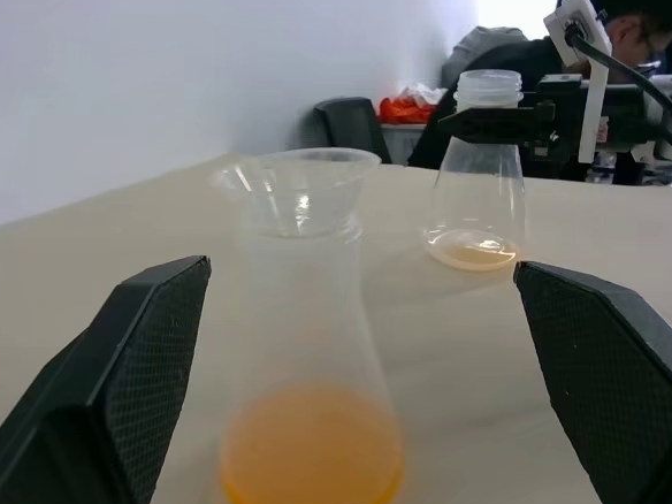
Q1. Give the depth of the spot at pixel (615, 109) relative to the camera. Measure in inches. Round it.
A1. roughly 11 inches

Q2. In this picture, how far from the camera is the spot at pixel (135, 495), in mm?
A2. roughly 65 millimeters

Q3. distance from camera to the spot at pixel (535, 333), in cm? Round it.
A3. roughly 9 centimeters

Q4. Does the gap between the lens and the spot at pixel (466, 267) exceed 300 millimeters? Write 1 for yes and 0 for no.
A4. 1

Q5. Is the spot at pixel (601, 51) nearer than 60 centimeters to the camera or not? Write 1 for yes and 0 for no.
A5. 1

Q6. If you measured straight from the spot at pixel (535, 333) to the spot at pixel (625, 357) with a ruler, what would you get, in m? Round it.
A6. roughly 0.03 meters

